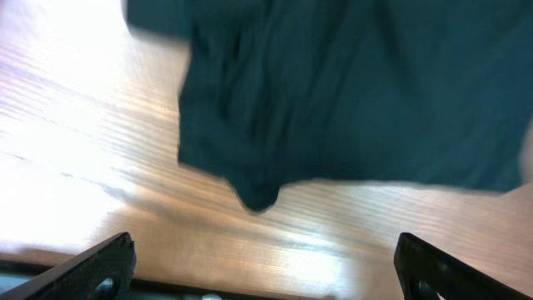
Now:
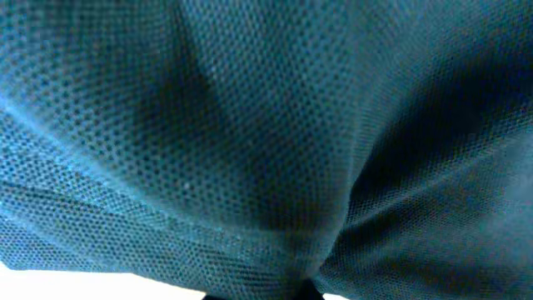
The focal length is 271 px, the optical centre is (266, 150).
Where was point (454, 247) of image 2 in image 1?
[311, 157]
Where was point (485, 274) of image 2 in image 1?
[327, 168]
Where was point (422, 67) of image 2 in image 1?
[281, 105]
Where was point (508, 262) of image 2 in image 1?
[332, 161]
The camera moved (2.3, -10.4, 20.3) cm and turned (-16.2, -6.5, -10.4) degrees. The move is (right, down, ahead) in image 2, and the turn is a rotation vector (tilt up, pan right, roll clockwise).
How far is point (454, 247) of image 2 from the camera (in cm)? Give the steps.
In image 1: (311, 157)
Lens distortion: small
Corrected for the turn = (311, 157) rotated by (16.2, 6.5, 10.4) degrees = (350, 90)
Parallax in y = 90 − 247 = -157 px
Pixels from centre = 90 − 150 = -60 px
Depth = (focal length × move down − pixels from centre × move ahead) ÷ parallax = (271 × (-10.4) − (-60) × 20.3) ÷ (-157) = (-2818.4 − (-1218)) ÷ (-157) = -1600.4 ÷ (-157) = 10.2 cm
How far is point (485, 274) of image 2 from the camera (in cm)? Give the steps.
In image 1: (327, 168)
Lens distortion: small
Corrected for the turn = (327, 168) rotated by (16.2, 6.5, 10.4) degrees = (364, 104)
Parallax in y = 104 − 274 = -170 px
Pixels from centre = 104 − 150 = -46 px
Depth = (focal length × move down − pixels from centre × move ahead) ÷ parallax = (271 × (-10.4) − (-46) × 20.3) ÷ (-170) = (-2818.4 − (-933.8)) ÷ (-170) = -1884.6 ÷ (-170) = 11.1 cm
